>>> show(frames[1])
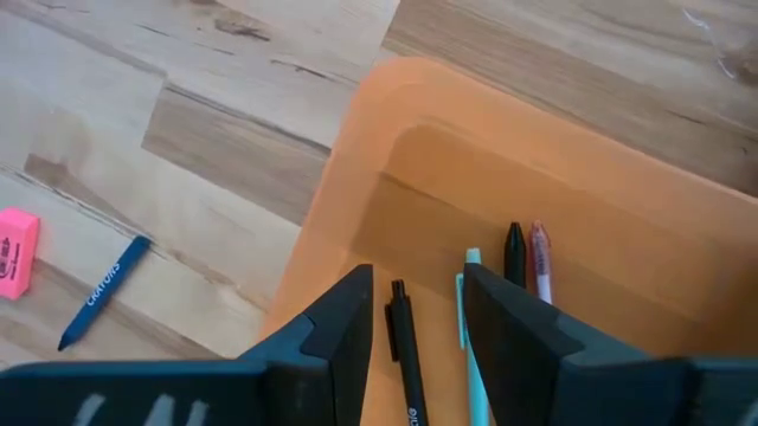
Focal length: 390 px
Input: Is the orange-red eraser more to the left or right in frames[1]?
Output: left
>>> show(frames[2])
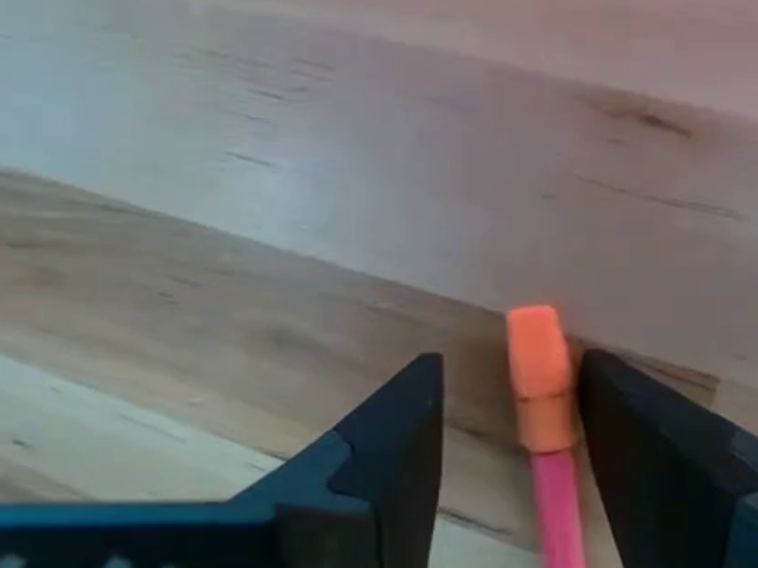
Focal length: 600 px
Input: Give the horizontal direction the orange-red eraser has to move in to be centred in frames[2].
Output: left
